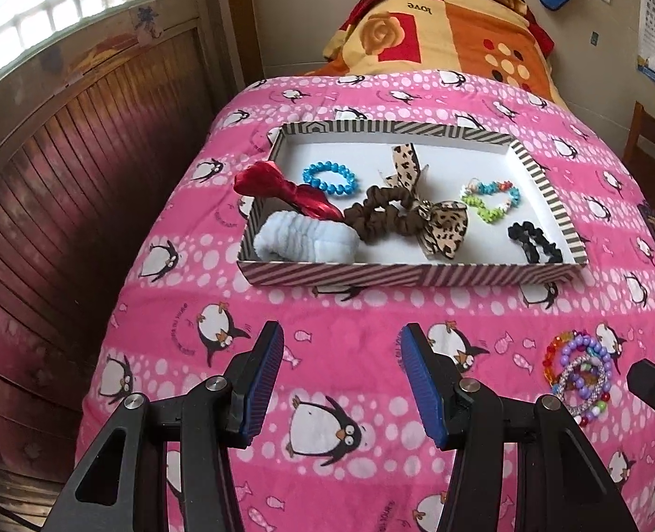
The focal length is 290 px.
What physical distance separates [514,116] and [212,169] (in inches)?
19.93

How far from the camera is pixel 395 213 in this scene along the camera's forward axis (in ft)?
0.82

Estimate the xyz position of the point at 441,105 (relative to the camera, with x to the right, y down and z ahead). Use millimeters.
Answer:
(187, -268, 400)

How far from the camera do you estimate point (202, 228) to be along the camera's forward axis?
290 millimetres

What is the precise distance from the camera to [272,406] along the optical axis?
0.19m

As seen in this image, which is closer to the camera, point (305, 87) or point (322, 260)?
point (322, 260)

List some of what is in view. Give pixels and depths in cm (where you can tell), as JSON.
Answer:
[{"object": "leopard bow", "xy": [443, 229], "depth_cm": 24.5}, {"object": "pale fluffy scrunchie", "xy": [307, 241], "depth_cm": 23.1}, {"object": "orange patterned pillow", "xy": [438, 31], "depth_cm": 43.4}, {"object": "striped-rim tray", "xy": [410, 277], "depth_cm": 22.4}, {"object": "brown scrunchie", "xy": [382, 213], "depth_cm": 26.2}, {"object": "blue bead bracelet", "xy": [331, 179]}]

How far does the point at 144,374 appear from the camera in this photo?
20.4 centimetres

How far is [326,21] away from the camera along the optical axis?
572 millimetres

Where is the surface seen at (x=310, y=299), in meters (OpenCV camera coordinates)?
(-0.014, 0.028, 0.242)

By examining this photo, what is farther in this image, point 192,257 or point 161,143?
point 161,143

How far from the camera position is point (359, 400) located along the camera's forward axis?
191 mm

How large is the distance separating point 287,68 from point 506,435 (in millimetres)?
924

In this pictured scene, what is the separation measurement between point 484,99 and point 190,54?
604 mm

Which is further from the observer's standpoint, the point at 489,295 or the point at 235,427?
the point at 489,295

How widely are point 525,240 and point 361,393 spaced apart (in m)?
0.21

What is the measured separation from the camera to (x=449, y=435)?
0.06 m

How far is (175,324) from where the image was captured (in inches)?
9.16
